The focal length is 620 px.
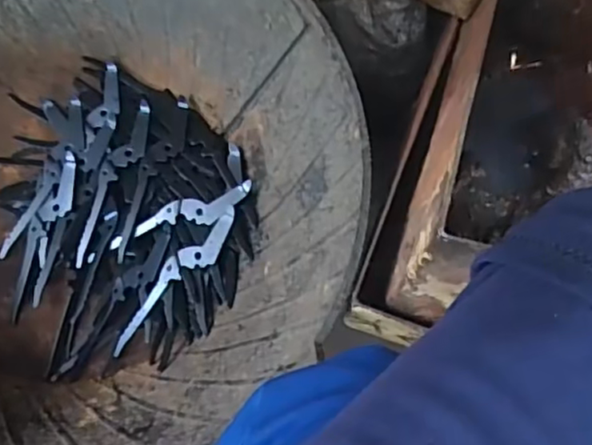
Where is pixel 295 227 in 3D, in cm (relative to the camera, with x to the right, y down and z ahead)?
(0.0, 0.4, 47.2)

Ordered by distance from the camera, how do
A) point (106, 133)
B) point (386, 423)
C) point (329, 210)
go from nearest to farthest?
point (386, 423), point (329, 210), point (106, 133)

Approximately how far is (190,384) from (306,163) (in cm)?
18.3

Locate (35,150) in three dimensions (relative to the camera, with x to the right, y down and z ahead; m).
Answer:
(-0.237, -0.066, 0.567)

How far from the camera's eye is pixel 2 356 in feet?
1.72

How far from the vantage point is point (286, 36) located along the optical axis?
17.73 inches

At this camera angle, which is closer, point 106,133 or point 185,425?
point 185,425

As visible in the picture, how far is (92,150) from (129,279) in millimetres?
121

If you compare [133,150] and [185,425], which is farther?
[133,150]

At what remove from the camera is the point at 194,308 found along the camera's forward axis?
0.51 meters

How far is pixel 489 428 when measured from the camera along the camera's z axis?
163 millimetres

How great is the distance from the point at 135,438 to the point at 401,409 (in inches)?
11.37

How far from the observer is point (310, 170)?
46.7 centimetres

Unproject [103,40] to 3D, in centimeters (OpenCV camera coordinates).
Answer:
(-17.1, -16.2, 55.2)

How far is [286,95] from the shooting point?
481mm

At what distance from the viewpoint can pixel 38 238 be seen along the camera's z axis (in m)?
0.53

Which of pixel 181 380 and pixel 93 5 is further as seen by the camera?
pixel 93 5

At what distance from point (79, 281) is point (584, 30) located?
457 millimetres

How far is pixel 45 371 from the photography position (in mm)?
528

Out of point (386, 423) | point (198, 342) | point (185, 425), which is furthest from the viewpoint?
point (198, 342)

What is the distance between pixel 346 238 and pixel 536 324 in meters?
0.24

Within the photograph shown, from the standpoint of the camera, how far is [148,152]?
53.6 centimetres

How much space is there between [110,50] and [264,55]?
16.8 centimetres
